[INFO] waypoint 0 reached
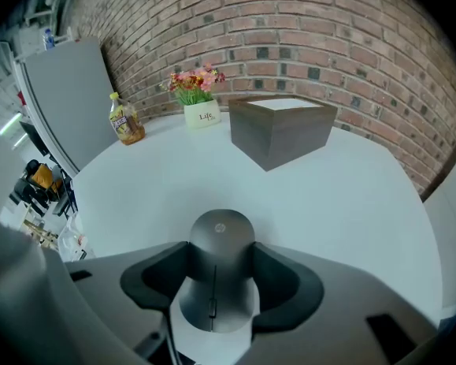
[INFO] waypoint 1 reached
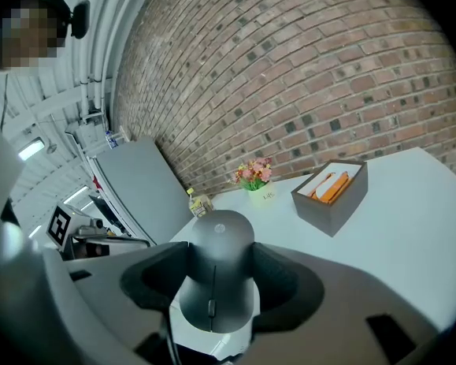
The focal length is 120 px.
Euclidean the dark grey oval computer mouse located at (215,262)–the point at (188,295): 37 mm
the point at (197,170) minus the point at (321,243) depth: 726 mm
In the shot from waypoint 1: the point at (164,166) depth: 1012 mm
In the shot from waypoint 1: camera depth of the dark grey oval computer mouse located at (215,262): 81 mm
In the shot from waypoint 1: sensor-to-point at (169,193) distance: 995 mm
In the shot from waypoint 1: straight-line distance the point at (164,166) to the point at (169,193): 257 mm
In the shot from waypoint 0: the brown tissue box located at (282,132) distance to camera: 158 mm
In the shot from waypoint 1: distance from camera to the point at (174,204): 1003 mm
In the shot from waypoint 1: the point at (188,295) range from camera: 70 mm
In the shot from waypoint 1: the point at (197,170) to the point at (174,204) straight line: 385 mm
